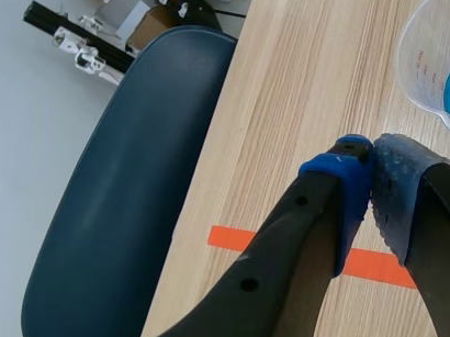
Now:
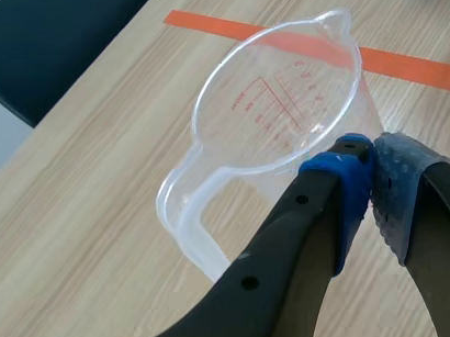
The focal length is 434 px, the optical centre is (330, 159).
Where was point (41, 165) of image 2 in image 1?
out of view
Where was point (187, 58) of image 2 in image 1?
hidden
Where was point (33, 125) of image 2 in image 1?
out of view
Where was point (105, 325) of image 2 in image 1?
out of view
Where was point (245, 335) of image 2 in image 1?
on the gripper
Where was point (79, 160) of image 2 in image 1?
out of view
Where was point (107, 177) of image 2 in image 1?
out of view
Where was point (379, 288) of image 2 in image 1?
out of view
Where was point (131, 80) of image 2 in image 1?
hidden
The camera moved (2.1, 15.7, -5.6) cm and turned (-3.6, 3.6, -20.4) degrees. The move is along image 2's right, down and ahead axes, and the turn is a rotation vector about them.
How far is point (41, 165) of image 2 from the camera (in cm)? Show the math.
In image 1: out of view, so can't triangulate
Depth ≈ 42.6 cm
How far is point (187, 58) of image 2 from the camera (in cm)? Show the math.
In image 1: hidden, so can't triangulate
Depth ≈ 41.9 cm
